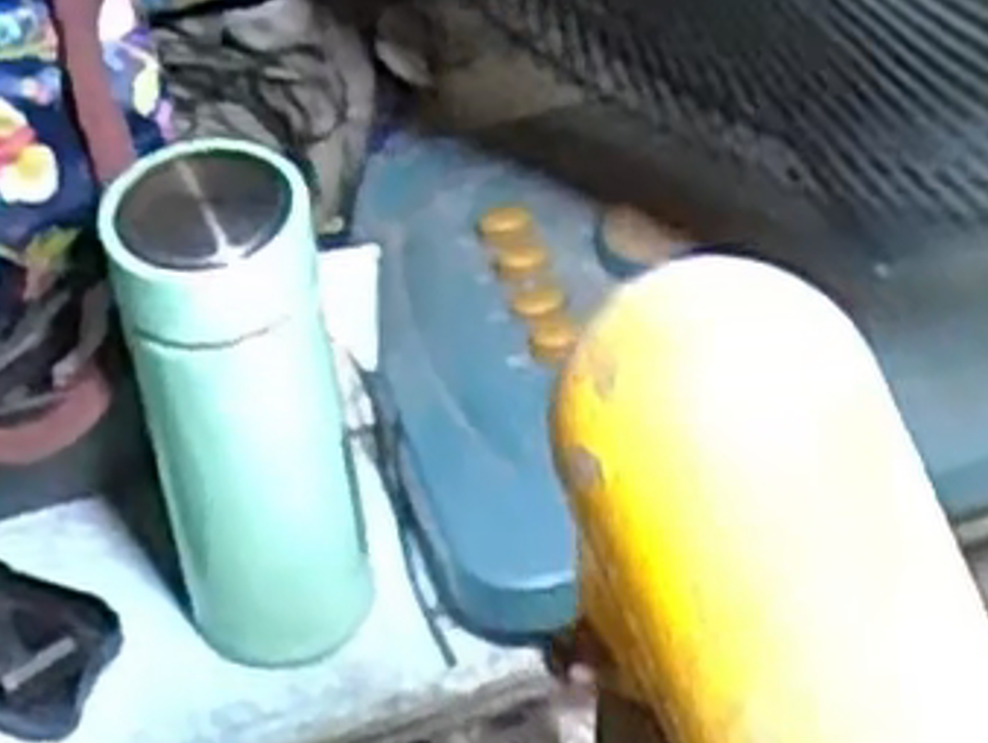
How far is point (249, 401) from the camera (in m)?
0.588
